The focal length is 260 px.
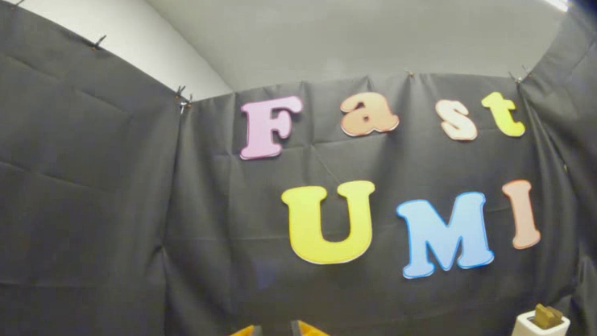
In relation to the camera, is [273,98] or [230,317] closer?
[230,317]

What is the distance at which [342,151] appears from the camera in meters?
1.009

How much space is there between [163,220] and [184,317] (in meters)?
0.493

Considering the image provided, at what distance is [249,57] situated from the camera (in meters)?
2.687

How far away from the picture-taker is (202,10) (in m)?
2.150

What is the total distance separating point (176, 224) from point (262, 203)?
404 mm

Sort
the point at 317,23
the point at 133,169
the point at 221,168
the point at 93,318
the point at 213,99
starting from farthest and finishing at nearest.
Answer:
the point at 317,23
the point at 213,99
the point at 221,168
the point at 133,169
the point at 93,318

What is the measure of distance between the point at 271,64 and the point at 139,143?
7.144 ft

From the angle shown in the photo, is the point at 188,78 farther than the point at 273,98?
Yes

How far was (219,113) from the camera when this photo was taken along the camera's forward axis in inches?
48.79

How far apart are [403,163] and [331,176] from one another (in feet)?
0.943

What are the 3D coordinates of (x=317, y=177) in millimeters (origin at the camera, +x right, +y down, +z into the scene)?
(74, 41, 981)

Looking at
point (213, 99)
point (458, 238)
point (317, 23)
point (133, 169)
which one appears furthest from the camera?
point (317, 23)

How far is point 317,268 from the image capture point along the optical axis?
0.827 metres

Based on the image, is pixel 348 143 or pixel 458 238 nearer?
pixel 458 238

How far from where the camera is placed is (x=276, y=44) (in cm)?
248.7

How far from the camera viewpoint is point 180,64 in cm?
231.7

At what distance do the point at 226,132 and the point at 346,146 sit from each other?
1.838 feet

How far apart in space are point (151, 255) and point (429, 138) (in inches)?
50.16

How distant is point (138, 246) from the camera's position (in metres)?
0.824

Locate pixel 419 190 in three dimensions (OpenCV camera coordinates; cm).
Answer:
(44.9, 8.4, 87.8)

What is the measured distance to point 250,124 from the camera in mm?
1163

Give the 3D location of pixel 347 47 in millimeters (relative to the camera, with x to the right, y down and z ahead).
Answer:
(524, -1411, 2367)
